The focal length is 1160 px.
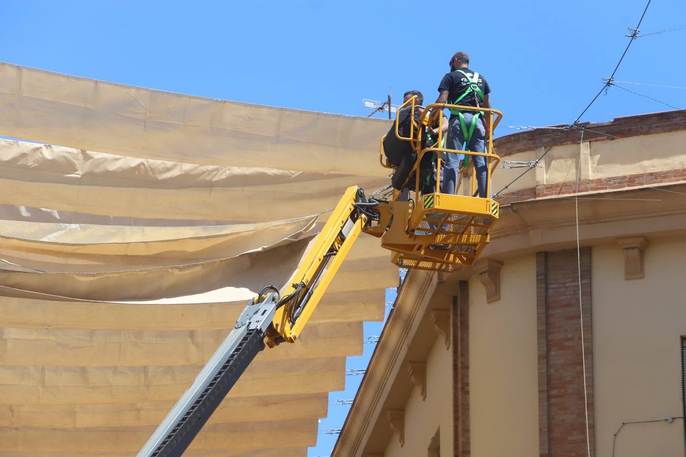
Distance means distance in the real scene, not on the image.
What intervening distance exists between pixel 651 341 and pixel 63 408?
14.4m

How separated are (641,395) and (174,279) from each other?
8.14m

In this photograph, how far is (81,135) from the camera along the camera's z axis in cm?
2028

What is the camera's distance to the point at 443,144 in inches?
615

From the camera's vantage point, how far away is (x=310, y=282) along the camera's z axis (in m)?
14.3

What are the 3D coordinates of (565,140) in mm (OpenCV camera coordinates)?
(3496, -1383, 18141)

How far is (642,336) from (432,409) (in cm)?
559

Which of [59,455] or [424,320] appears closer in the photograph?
[424,320]

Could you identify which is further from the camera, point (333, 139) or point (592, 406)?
point (333, 139)

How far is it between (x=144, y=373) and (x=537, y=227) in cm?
1054

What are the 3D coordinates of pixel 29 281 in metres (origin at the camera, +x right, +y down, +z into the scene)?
(-5.30, 0.90, 19.55)

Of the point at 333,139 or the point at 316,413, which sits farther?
the point at 316,413

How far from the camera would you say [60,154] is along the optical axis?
2047 cm

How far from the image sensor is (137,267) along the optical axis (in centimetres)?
2048

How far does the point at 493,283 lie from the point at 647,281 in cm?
250

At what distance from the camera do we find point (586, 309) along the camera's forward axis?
56.5ft

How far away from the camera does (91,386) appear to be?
80.1 ft

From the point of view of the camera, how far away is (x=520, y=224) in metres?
17.9

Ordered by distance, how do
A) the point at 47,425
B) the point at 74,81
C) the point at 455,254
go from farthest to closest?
1. the point at 47,425
2. the point at 74,81
3. the point at 455,254

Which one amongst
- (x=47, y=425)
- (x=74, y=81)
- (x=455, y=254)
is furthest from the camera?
(x=47, y=425)

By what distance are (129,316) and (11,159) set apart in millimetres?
3694

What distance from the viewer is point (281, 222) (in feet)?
64.8

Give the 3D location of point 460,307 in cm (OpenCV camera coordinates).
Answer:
(197, 133, 1947)
